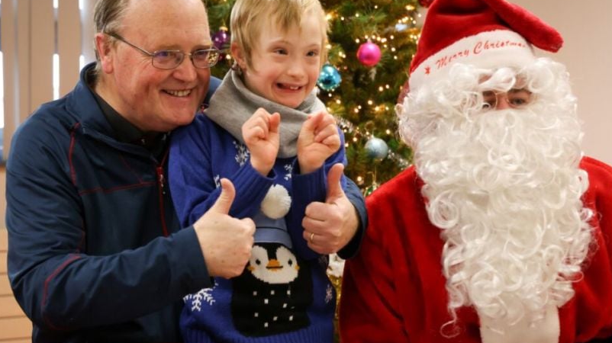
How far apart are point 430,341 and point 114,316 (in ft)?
2.64

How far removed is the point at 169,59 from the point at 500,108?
900 mm

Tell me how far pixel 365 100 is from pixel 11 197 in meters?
2.49

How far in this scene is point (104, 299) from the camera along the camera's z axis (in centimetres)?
143

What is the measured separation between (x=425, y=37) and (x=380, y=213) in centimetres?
52

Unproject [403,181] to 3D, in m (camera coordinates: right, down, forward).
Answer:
(0.28, 0.03, 1.85)

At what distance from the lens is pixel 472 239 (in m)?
1.69

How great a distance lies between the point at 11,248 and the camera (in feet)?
5.09

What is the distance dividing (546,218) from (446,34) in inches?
22.2

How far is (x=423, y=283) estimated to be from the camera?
5.64ft

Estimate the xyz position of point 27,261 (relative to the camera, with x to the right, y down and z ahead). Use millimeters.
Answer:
(-643, 207, 1501)

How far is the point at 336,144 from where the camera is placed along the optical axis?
1605mm

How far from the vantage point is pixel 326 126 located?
1.61 m

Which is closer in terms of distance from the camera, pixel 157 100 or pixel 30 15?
pixel 157 100

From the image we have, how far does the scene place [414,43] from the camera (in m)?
3.91

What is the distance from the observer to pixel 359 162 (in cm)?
360

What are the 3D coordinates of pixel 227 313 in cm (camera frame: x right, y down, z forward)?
(-19, 35, 161)

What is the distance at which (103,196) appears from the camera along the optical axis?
1.68m

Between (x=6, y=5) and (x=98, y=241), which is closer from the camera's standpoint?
(x=98, y=241)

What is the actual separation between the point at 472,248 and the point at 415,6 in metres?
2.48

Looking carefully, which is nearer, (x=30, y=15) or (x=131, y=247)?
(x=131, y=247)
